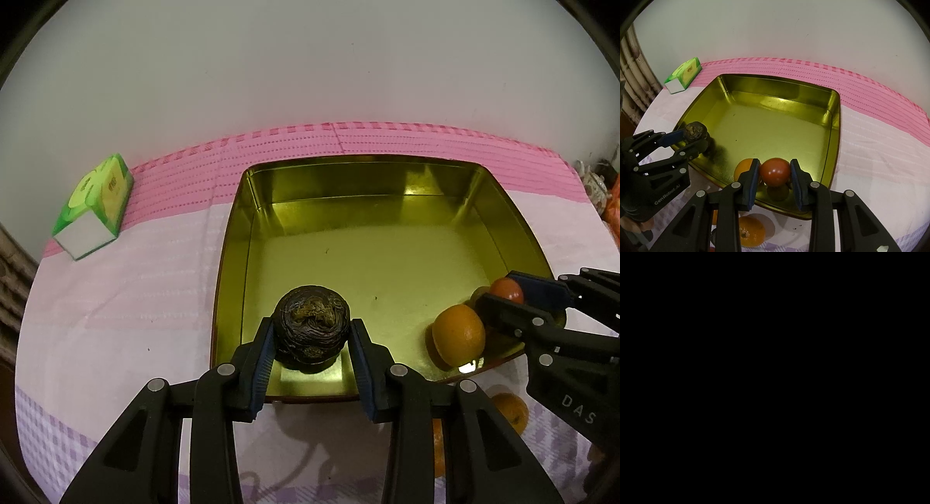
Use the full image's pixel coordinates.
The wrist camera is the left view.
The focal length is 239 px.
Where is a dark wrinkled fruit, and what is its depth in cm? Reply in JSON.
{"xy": [312, 329], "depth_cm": 10.4}
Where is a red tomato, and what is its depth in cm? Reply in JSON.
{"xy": [506, 288], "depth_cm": 11.4}
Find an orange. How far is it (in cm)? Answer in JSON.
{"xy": [459, 335], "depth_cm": 11.9}
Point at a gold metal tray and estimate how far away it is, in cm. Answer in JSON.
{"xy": [388, 193], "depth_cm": 22.4}
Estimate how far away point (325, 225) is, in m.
0.21
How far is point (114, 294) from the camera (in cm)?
18.3
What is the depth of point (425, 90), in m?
0.27
